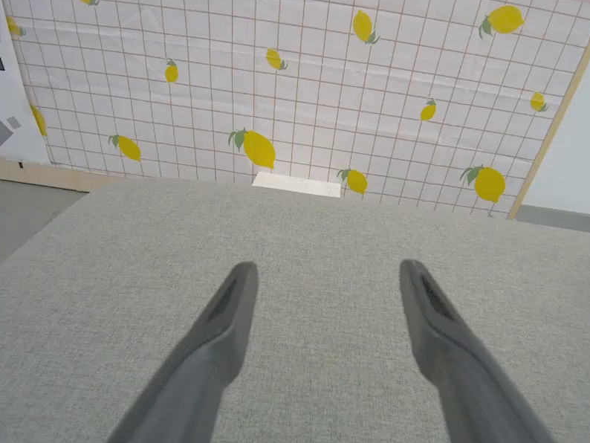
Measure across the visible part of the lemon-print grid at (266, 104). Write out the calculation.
Physical size ≈ 122.7 cm
Opposite edges: (36, 104), (558, 104)
Size in the image = 558 − 36 = 522 px
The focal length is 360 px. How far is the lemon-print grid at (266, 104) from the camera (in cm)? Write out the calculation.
Distance = focal length × physical size / size in the image = 360 × 122.7 / 522 = 84.6 cm
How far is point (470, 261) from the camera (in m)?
0.34
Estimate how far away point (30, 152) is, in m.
0.95
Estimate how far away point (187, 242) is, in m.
0.32
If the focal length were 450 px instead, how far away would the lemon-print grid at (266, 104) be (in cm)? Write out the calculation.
Distance = focal length × physical size / size in the image = 450 × 122.7 / 522 = 105.8 cm
